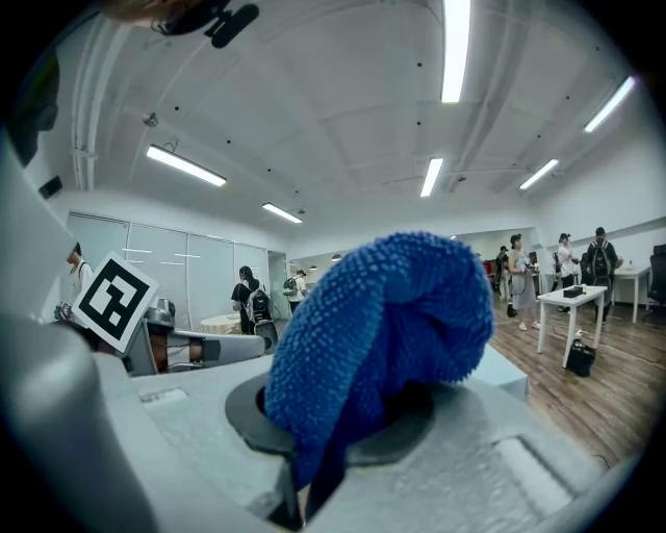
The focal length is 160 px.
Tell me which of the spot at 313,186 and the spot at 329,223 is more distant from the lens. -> spot at 329,223
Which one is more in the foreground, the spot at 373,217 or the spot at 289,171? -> spot at 289,171
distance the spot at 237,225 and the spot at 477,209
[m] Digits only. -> 6.29
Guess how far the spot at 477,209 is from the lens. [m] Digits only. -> 3.33
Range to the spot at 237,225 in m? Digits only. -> 3.34
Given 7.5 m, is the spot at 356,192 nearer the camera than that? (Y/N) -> Y
